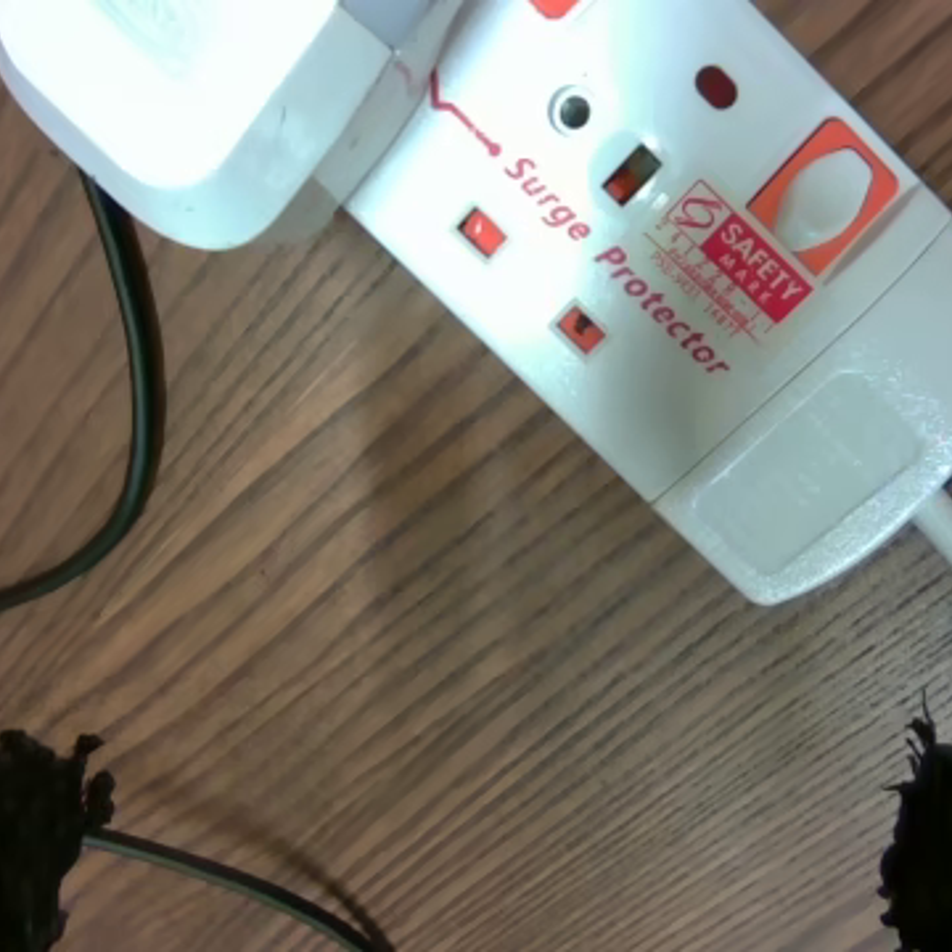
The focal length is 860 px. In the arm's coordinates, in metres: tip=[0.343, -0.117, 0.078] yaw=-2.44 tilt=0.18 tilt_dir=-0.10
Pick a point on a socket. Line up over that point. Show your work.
Socket: at (715, 278)
Where the gripper would land: (550, 519)
Offset right in the image ~ 0.026 m
Offset up in the image ~ 0.051 m
Image right, in the arm's axes = (cos(yaw), sin(yaw)) = (cos(-2.44), sin(-2.44)) = (-0.764, -0.645)
Image up, in the arm's axes = (-sin(yaw), cos(yaw)) = (0.645, -0.764)
Move = offset right * image right + offset up * image up = 0.026 * (-0.764, -0.645) + 0.051 * (0.645, -0.764) = (0.013, -0.056) m
Target = tip + move = (0.343, -0.117) + (0.013, -0.056) = (0.356, -0.173) m
Distance to move = sqrt(0.013**2 + (-0.056)**2) = 0.057 m
Lined up before moving (within 0.02 m)? 0.057 >= 0.02, so no
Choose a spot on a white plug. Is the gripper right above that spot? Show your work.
White plug: at (183, 107)
Where the gripper would land: (550, 519)
Offset right in the image ~ -0.042 m
Offset up in the image ~ 0.074 m
Image right, in the arm's axes = (cos(yaw), sin(yaw)) = (cos(-2.44), sin(-2.44)) = (-0.764, -0.645)
Image up, in the arm's axes = (-sin(yaw), cos(yaw)) = (0.645, -0.764)
Move = offset right * image right + offset up * image up = -0.042 * (-0.764, -0.645) + 0.074 * (0.645, -0.764) = (0.080, -0.029) m
Target = tip + move = (0.343, -0.117) + (0.080, -0.029) = (0.423, -0.146) m
Distance to move = sqrt(0.080**2 + (-0.029)**2) = 0.085 m
Lined up (within 0.02 m)? 0.085 >= 0.02, so no
